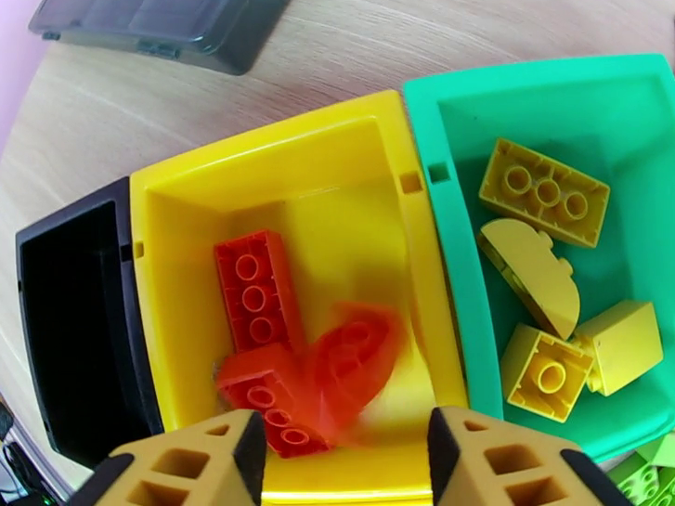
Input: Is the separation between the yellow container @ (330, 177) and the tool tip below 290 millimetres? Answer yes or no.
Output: Yes.
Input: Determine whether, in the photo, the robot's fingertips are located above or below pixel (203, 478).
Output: Above.
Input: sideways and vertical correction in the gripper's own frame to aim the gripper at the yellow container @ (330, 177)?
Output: Left: 7 millimetres / up: 22 millimetres.
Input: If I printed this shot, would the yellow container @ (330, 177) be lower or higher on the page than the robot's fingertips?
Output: Higher.
